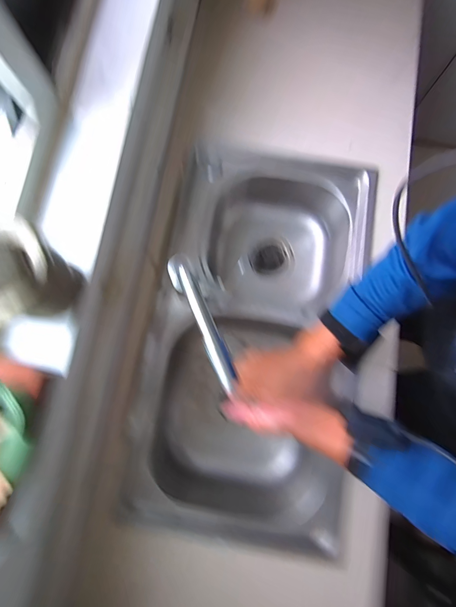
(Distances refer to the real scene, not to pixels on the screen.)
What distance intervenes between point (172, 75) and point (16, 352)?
1.695 feet

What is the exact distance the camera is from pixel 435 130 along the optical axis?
4.204 feet

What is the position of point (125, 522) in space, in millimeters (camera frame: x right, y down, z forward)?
(-176, 376, 504)

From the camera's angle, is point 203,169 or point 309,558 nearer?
point 309,558

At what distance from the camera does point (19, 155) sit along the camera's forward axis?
16.26 inches

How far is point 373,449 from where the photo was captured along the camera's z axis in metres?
0.380

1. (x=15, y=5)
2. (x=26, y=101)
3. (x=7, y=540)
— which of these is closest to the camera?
(x=7, y=540)

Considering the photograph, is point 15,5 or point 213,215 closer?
point 15,5

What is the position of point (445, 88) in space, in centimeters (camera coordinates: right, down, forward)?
(84.7, -83.7, 114.4)

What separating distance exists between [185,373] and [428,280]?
552 millimetres

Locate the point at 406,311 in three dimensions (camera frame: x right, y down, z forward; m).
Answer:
(0.232, 0.010, 0.382)

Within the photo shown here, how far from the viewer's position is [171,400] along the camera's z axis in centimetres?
69.6

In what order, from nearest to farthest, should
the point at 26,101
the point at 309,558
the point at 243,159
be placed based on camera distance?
the point at 26,101 → the point at 309,558 → the point at 243,159

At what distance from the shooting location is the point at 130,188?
610 millimetres

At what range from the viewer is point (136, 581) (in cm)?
58.4

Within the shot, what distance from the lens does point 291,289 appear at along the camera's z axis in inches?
27.58

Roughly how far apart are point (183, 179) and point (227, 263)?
206 millimetres

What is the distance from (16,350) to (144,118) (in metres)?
0.464

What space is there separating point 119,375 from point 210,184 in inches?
17.15

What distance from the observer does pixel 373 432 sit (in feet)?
1.240

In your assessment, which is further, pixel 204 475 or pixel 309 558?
pixel 204 475

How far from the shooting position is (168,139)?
0.588m

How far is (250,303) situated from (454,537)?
1.414ft
